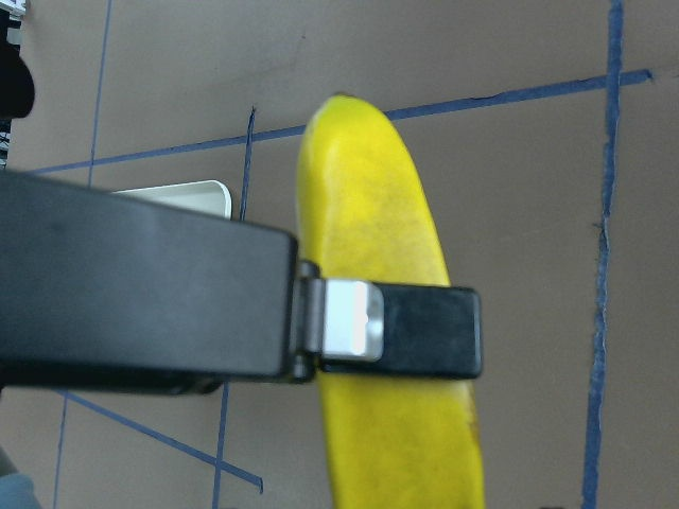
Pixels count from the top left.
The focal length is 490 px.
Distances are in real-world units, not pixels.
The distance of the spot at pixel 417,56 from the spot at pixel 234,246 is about 42.5 centimeters.
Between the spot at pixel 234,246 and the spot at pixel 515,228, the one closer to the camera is the spot at pixel 234,246.
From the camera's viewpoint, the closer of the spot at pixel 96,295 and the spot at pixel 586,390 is the spot at pixel 96,295.
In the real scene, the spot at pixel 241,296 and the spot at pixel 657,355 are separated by 33.8 centimeters, point to point.
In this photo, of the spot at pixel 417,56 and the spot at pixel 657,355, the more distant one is the spot at pixel 417,56.
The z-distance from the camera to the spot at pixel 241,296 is 10.1 centimeters.
